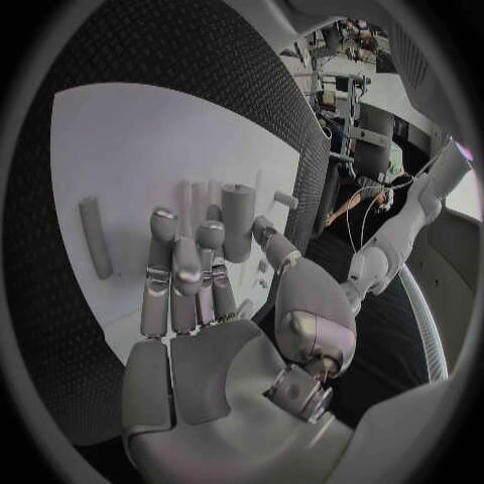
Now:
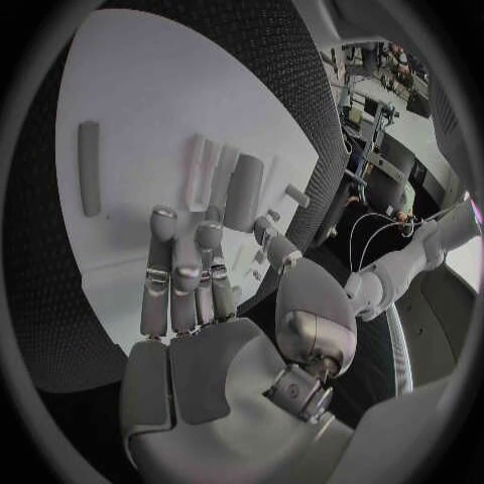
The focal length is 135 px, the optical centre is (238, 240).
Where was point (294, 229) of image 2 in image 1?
[291, 229]
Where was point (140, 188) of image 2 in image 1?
[143, 239]
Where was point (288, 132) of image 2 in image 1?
[266, 145]
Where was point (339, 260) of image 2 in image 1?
[342, 241]
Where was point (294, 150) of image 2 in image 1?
[275, 159]
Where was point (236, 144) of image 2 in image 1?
[220, 175]
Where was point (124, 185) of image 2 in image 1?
[128, 241]
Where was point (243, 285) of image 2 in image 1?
[252, 297]
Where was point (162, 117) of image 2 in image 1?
[150, 173]
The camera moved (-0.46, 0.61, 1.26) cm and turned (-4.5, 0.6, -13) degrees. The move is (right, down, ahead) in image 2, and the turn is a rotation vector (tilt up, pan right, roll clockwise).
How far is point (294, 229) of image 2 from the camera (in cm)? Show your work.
Match in image 1: (291, 229)
Lens distortion: small
Corrected for the turn = (291, 229) rotated by (4.5, -0.6, 13) degrees = (292, 231)
Parallax in x = 292 - 294 = -2 px, too small to triangulate
Depth ≈ 38.5 cm
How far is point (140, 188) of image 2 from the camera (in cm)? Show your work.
Match in image 1: (143, 239)
Lens distortion: too large to triangulate
Depth ≈ 8.9 cm
